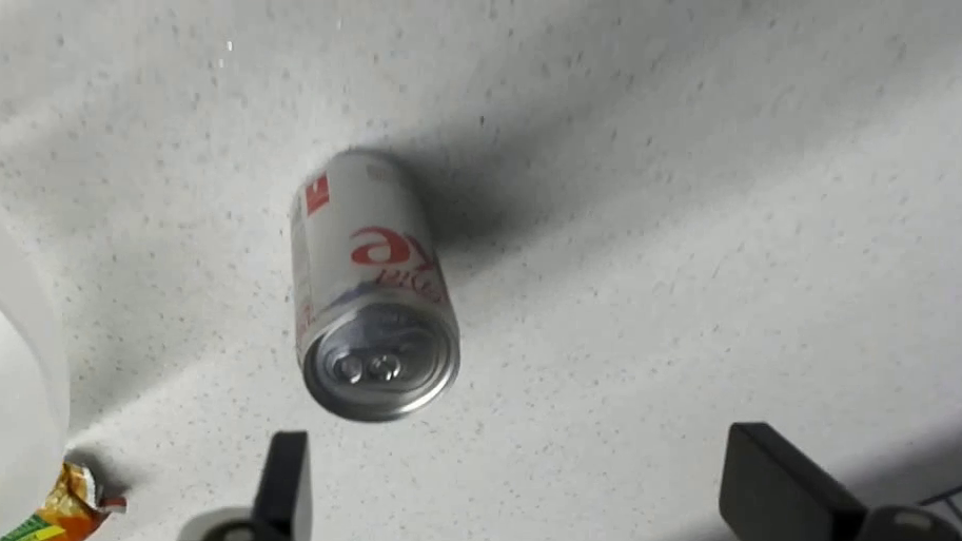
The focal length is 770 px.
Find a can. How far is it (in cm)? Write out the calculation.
Location: (377, 328)
Endpoints: (295, 308), (438, 265)
Size in the image = √((438 - 295)² + (308 - 265)²) = 149 px
Physical size ≈ 5.2 cm
Depth = focal length × physical size / size in the image = 770 × 5.2 / 149 = 26.9 cm
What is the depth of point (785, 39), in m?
0.31
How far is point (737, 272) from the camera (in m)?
0.38
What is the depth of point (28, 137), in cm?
30.4
